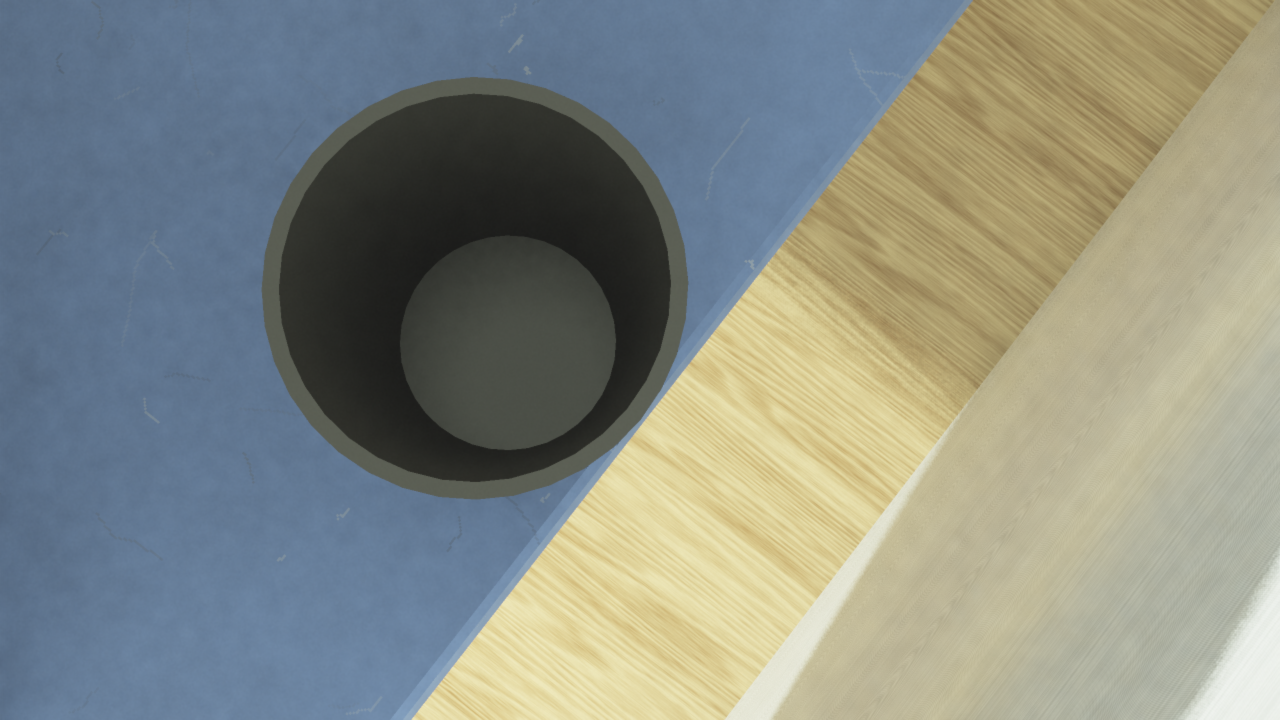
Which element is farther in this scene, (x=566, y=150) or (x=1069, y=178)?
(x=1069, y=178)

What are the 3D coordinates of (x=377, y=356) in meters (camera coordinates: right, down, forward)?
(-0.053, -0.001, 0.421)

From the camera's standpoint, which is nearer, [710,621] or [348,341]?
[348,341]

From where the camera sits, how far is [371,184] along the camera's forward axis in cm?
38.5

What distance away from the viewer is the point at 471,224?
0.433 m

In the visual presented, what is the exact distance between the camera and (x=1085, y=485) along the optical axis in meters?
0.495

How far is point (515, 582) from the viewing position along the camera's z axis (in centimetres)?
45.8

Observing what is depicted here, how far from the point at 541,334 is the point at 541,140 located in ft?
0.226

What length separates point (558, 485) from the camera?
0.442 metres

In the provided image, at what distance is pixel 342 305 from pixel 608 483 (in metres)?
0.652

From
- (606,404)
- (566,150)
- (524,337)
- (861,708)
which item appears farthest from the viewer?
(861,708)

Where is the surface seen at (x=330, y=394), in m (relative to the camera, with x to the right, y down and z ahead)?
(-0.055, 0.006, 0.372)

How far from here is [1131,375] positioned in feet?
1.832

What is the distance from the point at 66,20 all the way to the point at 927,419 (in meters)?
0.660

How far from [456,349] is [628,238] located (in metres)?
0.064

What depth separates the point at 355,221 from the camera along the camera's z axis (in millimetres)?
391

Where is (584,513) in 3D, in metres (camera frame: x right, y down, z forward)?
(-0.028, 0.077, 1.043)

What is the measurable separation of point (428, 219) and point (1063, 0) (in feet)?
2.360

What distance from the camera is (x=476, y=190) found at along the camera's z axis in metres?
0.414

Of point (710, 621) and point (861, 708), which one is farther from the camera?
point (710, 621)

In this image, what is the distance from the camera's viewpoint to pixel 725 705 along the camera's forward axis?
1.032 m

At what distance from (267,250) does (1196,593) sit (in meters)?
0.165

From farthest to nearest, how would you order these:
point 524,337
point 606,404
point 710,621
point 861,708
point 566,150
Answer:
point 710,621, point 861,708, point 524,337, point 606,404, point 566,150
